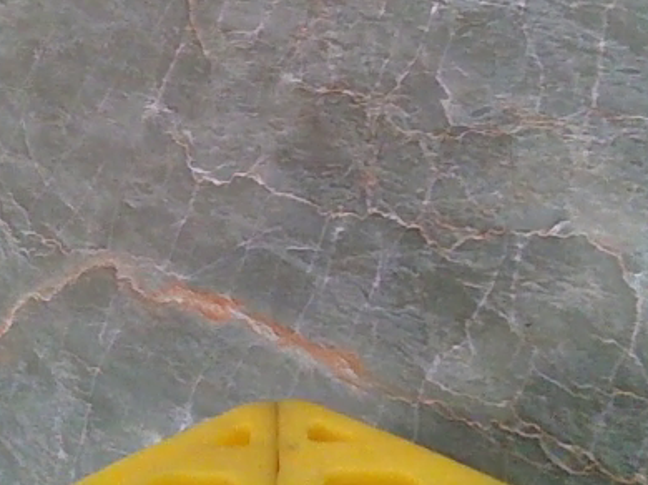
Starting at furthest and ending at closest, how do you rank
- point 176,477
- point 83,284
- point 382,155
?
1. point 83,284
2. point 382,155
3. point 176,477

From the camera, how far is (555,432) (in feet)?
0.391

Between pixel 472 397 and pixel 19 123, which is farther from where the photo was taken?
pixel 19 123

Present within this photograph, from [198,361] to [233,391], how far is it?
0.011 metres

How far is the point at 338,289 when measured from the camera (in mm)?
139

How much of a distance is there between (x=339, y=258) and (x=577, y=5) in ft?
0.235

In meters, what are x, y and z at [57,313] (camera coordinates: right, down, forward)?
(-0.068, 0.018, 0.164)

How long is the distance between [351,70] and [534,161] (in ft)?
0.151

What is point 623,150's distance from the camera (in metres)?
0.125

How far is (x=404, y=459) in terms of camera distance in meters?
0.076

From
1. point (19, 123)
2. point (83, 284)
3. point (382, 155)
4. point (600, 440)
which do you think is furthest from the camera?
point (19, 123)

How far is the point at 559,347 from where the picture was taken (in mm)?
122

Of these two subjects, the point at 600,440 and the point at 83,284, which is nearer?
the point at 600,440

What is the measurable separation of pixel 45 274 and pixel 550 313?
0.123 meters

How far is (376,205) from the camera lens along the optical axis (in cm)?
14.0

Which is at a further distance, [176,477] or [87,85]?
[87,85]

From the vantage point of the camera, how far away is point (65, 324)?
0.162 m

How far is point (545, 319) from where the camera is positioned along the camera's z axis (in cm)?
12.4

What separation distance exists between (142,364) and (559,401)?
0.294ft

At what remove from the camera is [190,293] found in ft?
0.495

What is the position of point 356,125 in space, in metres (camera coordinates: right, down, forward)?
(0.007, -0.026, 0.145)

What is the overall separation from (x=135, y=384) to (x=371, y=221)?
2.62 inches

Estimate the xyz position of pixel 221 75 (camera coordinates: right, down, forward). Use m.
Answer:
(-0.026, -0.043, 0.161)
